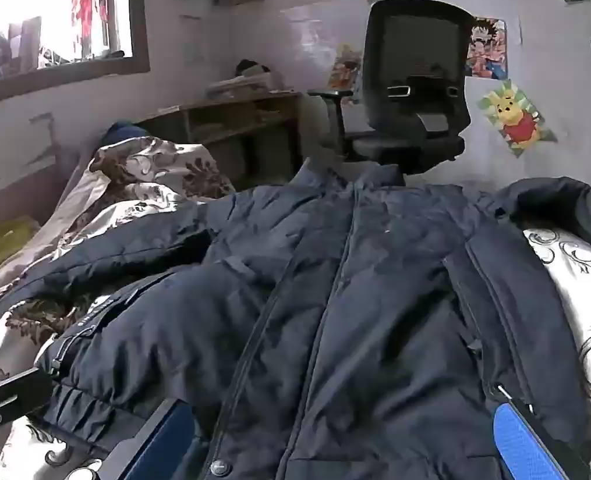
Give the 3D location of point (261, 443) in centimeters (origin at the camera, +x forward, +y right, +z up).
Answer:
(21.9, -2.7, -14.0)

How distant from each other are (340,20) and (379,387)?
199.9 cm

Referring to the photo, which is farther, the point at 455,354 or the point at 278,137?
the point at 278,137

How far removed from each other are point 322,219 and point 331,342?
0.868ft

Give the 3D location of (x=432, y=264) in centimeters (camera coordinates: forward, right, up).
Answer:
(35.8, 14.5, -2.4)

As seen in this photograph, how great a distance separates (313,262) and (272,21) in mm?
1952

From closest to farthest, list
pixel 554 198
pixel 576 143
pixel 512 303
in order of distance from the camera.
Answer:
pixel 512 303 < pixel 554 198 < pixel 576 143

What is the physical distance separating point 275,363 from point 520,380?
0.19 meters

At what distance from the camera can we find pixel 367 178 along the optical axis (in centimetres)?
68.6

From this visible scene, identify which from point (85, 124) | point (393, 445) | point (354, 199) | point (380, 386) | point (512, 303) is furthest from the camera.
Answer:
point (85, 124)

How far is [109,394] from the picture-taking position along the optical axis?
9.30 inches

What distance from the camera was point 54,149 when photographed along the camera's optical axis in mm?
946

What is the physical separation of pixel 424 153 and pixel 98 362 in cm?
109.1

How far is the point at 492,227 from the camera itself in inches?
15.93

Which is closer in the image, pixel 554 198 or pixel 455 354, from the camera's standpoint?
pixel 455 354

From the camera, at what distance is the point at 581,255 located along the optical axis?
0.32 m

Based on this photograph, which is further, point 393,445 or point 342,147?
point 342,147

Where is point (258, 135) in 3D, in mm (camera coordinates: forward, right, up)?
(2127, -237, 642)

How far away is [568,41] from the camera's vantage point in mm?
1275

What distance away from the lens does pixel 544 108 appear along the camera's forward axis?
58.52 inches

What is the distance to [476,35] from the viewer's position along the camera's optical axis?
4.873 ft

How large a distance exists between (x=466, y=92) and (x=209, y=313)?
73.21 inches

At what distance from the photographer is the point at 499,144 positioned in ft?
5.47
